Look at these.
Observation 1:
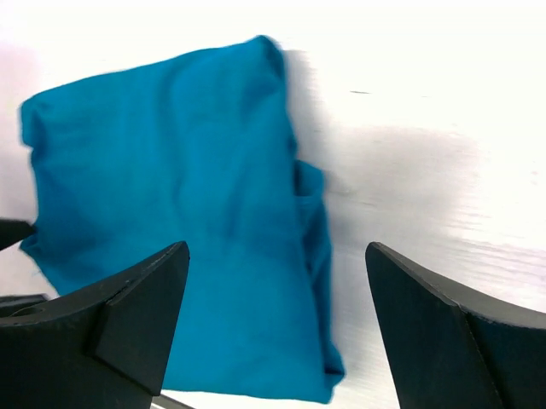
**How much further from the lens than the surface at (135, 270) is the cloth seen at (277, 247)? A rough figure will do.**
about 4 inches

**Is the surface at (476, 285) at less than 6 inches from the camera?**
no

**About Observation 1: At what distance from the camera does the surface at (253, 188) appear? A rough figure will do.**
about 8 inches

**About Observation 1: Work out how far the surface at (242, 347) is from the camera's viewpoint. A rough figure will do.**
about 9 inches

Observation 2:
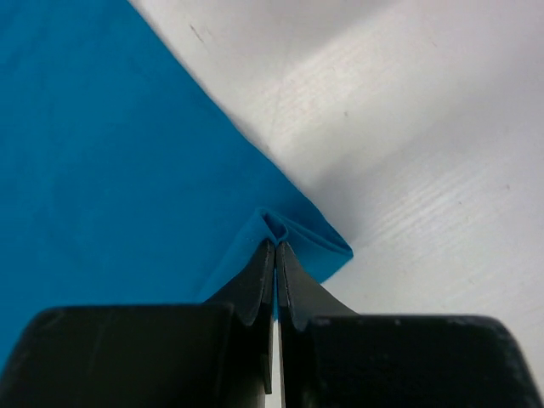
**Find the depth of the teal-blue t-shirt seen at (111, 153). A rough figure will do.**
about 8 inches

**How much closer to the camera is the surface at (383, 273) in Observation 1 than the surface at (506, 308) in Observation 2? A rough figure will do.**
3 inches

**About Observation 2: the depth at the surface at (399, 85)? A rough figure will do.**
about 7 inches

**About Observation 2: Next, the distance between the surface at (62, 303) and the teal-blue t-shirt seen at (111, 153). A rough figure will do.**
about 5 inches

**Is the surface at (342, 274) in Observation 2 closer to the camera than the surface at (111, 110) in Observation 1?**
yes

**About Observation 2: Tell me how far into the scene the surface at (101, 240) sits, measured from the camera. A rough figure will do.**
about 9 inches

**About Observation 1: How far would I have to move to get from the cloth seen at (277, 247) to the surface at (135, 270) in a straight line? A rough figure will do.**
about 5 inches

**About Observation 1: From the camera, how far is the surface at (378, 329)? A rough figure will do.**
about 9 inches

